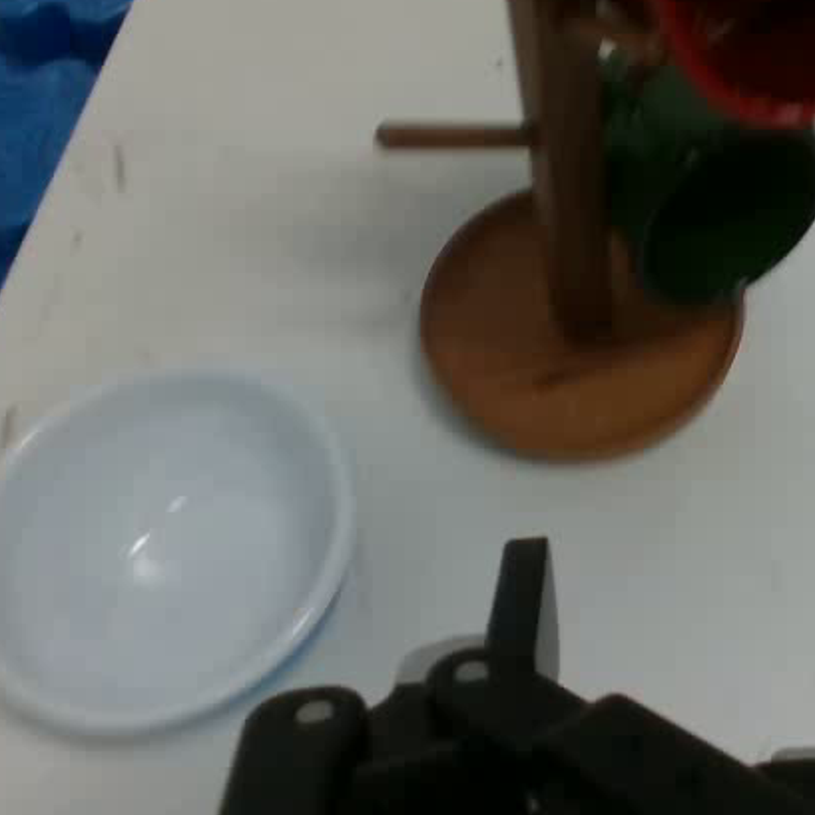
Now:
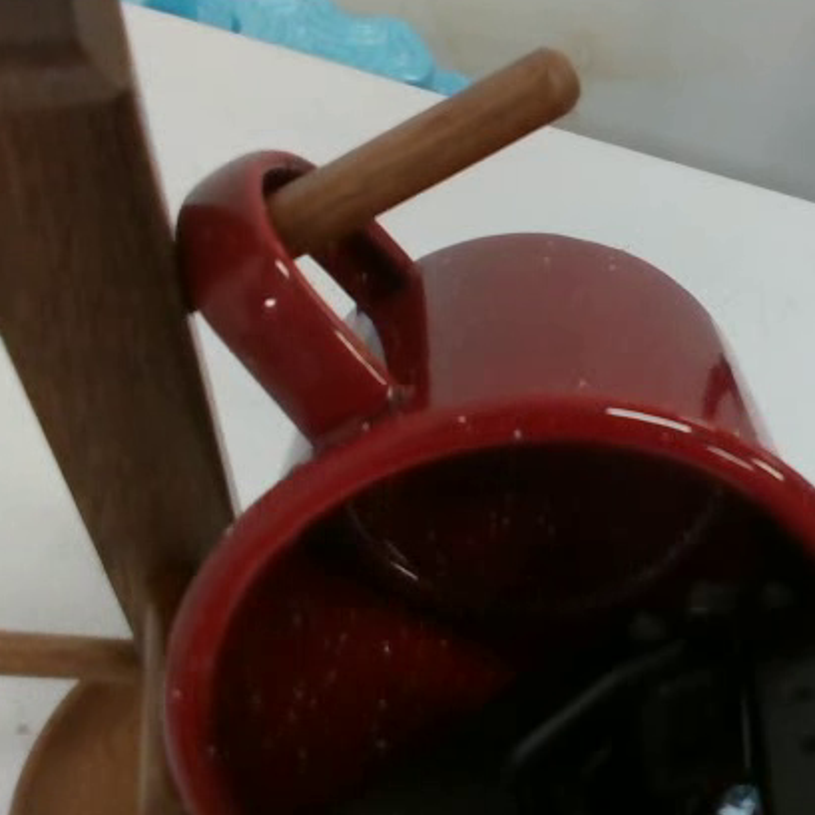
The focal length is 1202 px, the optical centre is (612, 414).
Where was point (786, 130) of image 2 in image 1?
out of view
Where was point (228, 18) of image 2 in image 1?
out of view
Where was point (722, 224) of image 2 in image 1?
out of view
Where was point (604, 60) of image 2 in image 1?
out of view
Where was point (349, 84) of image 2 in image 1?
out of view
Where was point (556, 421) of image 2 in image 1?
out of view
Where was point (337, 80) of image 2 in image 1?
out of view
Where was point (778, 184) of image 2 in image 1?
out of view
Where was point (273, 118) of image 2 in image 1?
out of view
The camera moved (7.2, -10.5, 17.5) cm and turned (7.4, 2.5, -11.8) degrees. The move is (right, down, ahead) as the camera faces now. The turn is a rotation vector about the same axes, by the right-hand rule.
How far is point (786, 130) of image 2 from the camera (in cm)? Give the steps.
Match in image 1: out of view, so can't triangulate
Depth by eye ≈ 106.4 cm
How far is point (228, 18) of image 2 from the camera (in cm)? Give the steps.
Match in image 1: out of view, so can't triangulate
Depth by eye ≈ 74.1 cm
